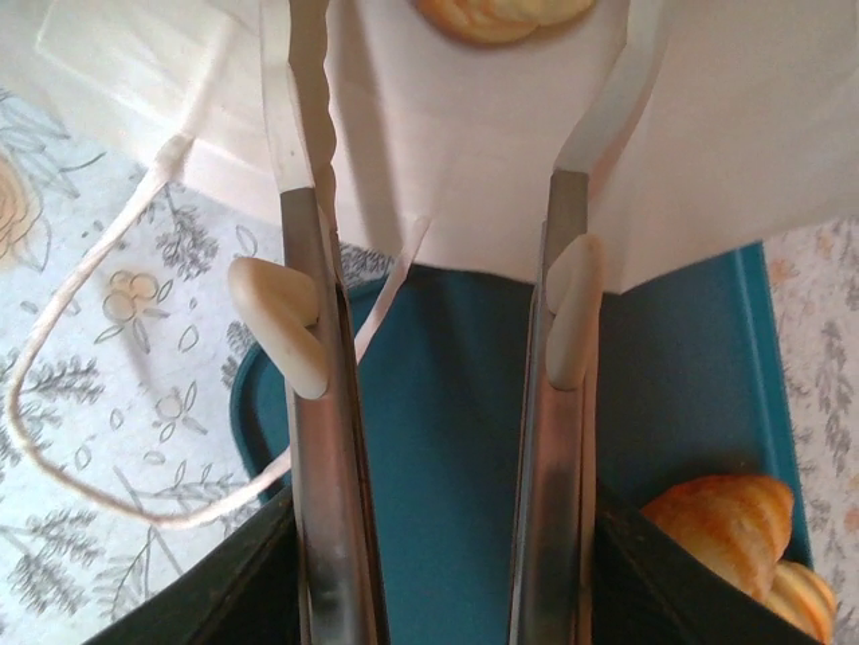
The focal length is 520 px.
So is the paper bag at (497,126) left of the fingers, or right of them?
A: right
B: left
A: right
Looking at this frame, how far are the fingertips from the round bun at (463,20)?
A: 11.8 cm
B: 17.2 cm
B: 17.2 cm
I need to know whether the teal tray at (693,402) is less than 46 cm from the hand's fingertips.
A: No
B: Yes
B: Yes
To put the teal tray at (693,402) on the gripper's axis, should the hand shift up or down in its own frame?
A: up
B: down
B: down
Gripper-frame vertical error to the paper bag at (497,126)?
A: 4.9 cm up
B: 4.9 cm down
A: 4.9 cm up
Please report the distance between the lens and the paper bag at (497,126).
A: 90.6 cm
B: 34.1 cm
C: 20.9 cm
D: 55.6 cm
C: 20.9 cm
